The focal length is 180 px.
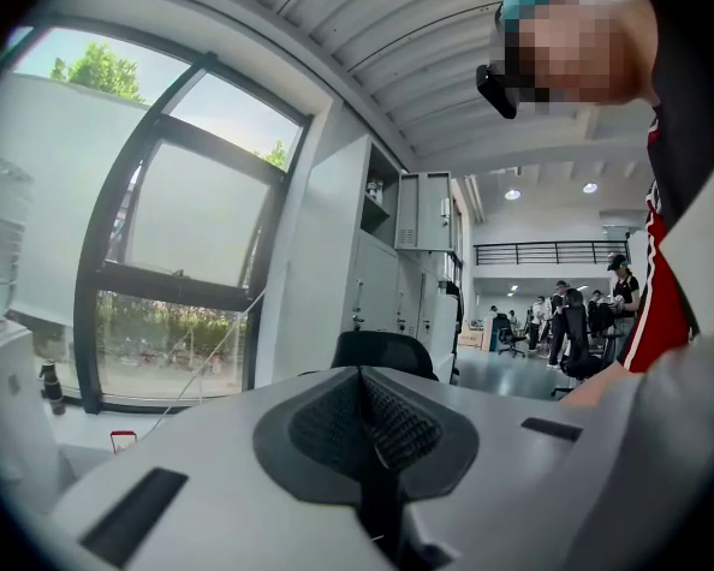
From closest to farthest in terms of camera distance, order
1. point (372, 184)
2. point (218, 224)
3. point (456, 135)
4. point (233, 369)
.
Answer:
point (372, 184) < point (218, 224) < point (233, 369) < point (456, 135)

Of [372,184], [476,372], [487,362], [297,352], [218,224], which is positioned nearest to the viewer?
[297,352]

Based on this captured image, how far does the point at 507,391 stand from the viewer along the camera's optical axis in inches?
66.67

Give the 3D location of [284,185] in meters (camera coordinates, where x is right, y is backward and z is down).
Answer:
(-0.506, -1.110, -0.686)

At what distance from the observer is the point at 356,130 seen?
1278 mm

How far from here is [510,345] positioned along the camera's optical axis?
11.766 feet

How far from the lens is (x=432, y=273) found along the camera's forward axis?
1.201 m

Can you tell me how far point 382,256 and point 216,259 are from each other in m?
1.025

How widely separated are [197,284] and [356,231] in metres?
0.866

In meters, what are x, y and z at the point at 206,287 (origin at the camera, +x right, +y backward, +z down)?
(-0.802, -0.812, 0.020)

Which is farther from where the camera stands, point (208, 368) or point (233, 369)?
point (233, 369)

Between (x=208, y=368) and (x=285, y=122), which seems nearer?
(x=208, y=368)

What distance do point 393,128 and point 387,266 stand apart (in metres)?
1.762

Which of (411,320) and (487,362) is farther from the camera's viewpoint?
(487,362)

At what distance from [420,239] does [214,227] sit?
119.7cm

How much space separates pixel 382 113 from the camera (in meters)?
1.358

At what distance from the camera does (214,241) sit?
0.956 metres

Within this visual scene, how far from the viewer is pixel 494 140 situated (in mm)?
1296

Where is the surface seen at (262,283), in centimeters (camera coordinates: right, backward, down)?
(-57.8, -104.5, -1.2)

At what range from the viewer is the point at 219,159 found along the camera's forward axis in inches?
32.47

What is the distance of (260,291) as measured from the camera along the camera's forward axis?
1.036m

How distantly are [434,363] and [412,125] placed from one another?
2.291 m

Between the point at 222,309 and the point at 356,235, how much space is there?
887 mm
